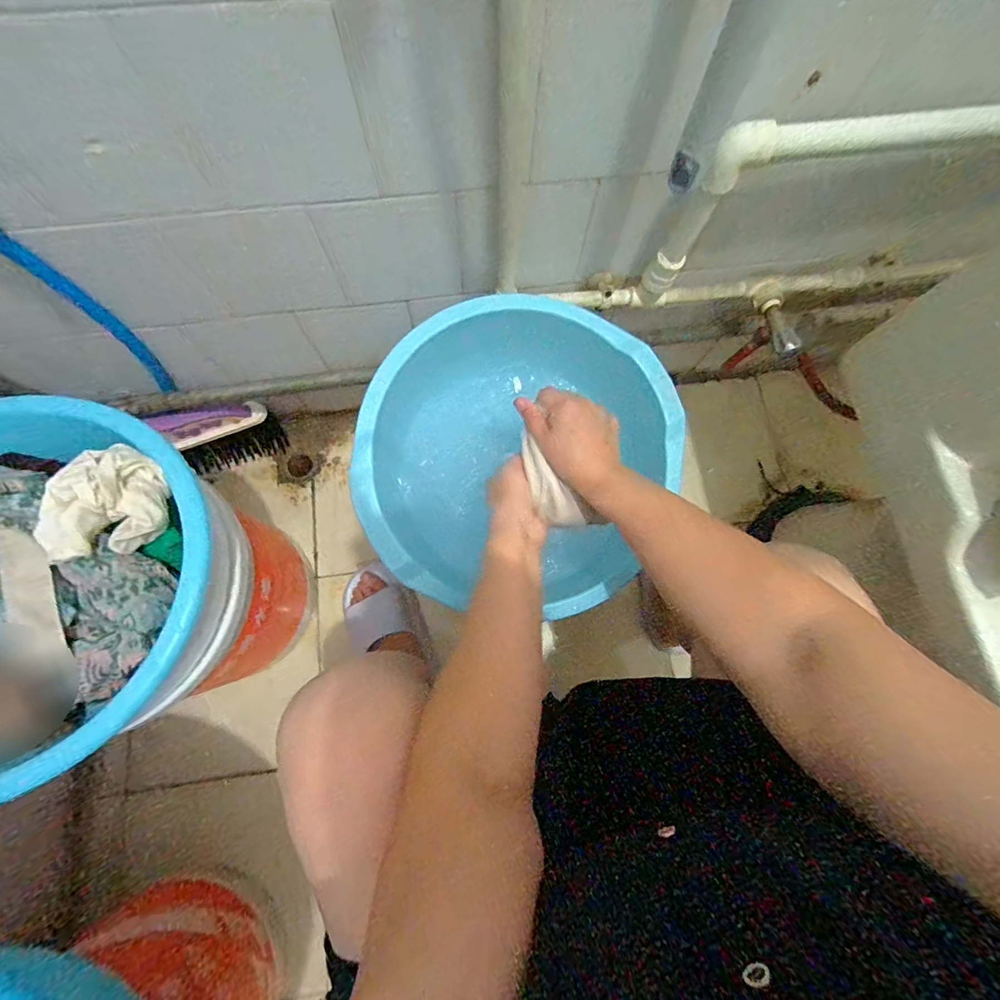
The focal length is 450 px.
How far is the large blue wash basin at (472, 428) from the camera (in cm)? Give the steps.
Endpoints: (350, 457), (683, 457)
Real size ≈ 38.4 cm
Apparent size = 683 - 350 = 333 px
Distance = focal length · real size / apparent size = 450 · 38.4 / 333 = 51.9 cm
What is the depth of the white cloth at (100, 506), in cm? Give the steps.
Endpoints: (40, 505), (168, 506)
Real size ≈ 11.4 cm
Apparent size = √((168 - 40)² + (506 - 505)²) = 128 px
Distance = focal length · real size / apparent size = 450 · 11.4 / 128 = 40.1 cm
